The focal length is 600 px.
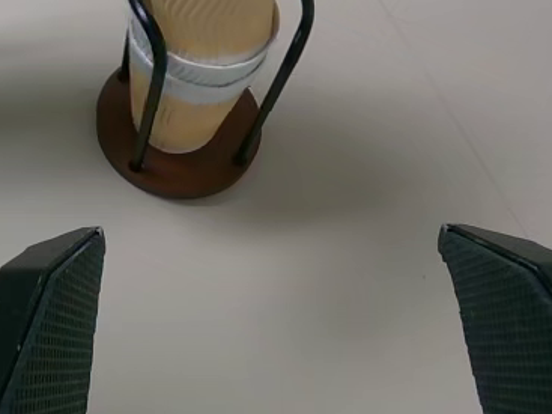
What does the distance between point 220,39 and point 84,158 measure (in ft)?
0.423

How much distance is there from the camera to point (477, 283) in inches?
3.75

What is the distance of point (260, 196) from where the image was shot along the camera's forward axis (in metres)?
0.373

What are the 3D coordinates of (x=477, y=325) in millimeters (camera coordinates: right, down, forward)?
(31, 18, 96)

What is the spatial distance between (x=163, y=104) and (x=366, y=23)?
223mm

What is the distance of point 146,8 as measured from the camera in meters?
0.258

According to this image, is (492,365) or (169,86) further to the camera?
(169,86)

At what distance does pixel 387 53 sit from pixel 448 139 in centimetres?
7.9

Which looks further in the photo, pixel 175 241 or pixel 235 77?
pixel 175 241

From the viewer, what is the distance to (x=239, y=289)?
13.65 inches

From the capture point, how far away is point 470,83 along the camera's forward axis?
0.471 m

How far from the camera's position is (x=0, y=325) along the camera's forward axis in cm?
6.5

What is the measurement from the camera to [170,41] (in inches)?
10.52

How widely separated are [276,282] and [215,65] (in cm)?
13.9

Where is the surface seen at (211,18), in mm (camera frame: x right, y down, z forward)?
(-29, -83, 257)

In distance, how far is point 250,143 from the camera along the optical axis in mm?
359

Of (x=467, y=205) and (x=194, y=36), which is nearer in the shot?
(x=194, y=36)
